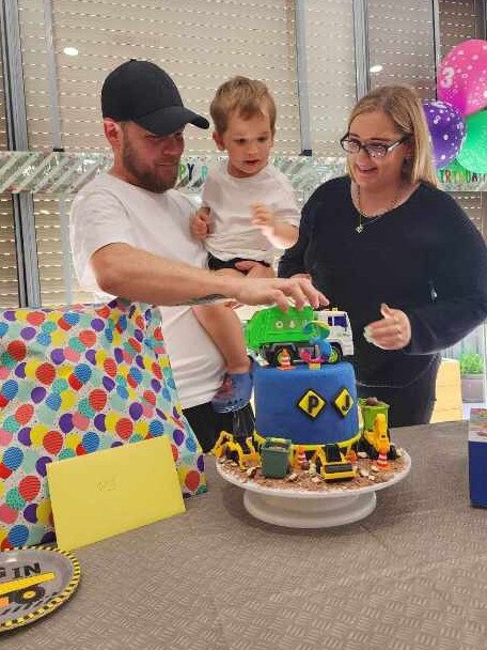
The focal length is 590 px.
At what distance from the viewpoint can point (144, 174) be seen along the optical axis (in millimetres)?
1510

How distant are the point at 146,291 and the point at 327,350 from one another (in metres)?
0.38

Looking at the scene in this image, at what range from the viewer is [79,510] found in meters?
0.89

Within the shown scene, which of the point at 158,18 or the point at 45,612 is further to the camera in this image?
the point at 158,18

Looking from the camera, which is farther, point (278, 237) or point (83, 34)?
point (83, 34)

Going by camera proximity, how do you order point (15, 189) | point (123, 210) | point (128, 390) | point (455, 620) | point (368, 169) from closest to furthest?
point (455, 620)
point (128, 390)
point (123, 210)
point (368, 169)
point (15, 189)

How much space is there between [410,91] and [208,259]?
2.50 feet

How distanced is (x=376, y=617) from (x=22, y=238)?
370cm

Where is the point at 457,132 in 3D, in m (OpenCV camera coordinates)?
(1.47, -1.33, 4.07)

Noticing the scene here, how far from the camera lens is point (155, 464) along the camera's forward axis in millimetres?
968

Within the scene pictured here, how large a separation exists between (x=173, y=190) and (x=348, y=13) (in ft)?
12.5

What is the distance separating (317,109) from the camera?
183 inches

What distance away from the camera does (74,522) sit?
2.88 feet

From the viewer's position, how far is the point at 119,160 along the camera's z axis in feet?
5.00

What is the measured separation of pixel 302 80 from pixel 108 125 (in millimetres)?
3430

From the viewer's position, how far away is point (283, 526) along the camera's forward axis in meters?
0.92

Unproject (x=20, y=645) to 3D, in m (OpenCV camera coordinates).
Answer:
(-0.25, 0.35, 0.65)

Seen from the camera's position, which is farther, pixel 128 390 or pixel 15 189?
pixel 15 189

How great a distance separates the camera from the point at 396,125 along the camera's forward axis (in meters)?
1.65

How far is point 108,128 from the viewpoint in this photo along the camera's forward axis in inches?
59.2

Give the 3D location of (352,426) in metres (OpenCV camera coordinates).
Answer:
(0.19, 0.17, 1.01)

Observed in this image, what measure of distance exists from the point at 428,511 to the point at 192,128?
12.8ft

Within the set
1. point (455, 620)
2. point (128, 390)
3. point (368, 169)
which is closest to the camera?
point (455, 620)
